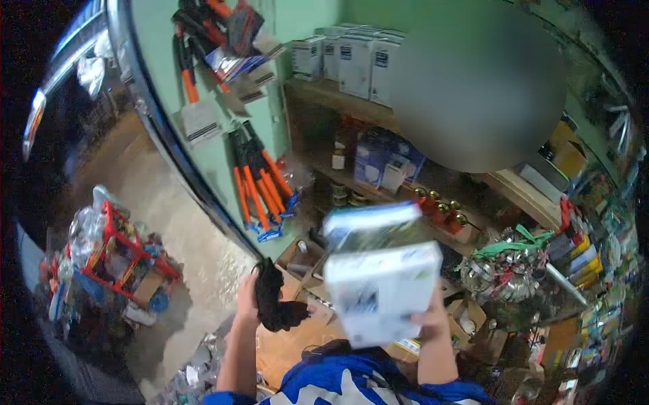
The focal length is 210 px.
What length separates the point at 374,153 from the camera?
700 millimetres

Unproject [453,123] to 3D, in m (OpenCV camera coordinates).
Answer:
(0.342, -0.245, 0.498)

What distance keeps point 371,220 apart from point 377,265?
2.93 inches

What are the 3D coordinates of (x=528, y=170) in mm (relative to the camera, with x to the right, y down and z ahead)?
(541, -104, 385)

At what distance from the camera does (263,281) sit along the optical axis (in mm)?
379

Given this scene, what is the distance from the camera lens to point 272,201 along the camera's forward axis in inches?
33.83

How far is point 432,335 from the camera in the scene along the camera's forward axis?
30.8 centimetres

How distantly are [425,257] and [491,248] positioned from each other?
533 mm

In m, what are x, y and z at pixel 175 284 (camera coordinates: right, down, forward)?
(-1.437, 0.688, 1.362)

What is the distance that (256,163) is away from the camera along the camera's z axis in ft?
2.172

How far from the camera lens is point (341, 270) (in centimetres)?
21.2

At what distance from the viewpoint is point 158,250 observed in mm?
1387

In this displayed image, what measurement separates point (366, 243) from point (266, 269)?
246 millimetres

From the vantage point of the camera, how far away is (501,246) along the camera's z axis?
49.1cm

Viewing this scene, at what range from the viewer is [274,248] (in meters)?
1.095
